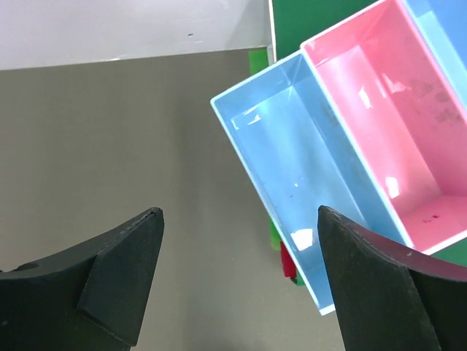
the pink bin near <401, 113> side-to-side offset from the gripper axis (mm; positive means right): 140
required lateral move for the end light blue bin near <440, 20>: right
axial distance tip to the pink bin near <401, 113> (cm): 12
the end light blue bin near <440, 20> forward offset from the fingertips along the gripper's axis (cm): 19
